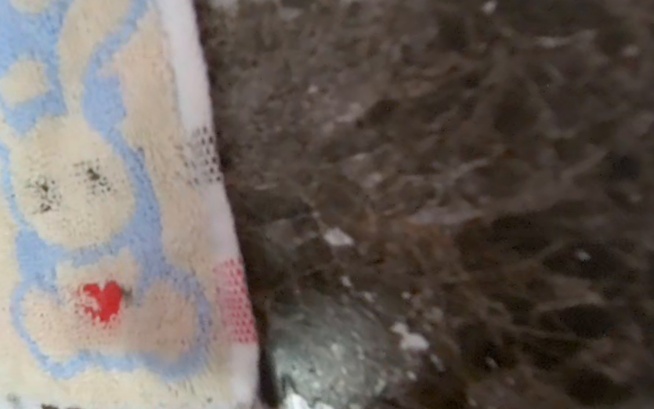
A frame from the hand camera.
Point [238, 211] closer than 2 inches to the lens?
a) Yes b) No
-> b) No
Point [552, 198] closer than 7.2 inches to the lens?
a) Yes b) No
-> a) Yes
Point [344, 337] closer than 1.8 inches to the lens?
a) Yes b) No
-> b) No
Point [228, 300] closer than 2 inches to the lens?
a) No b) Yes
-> a) No
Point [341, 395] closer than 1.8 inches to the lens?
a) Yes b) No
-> b) No
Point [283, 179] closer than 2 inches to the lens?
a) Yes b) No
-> b) No
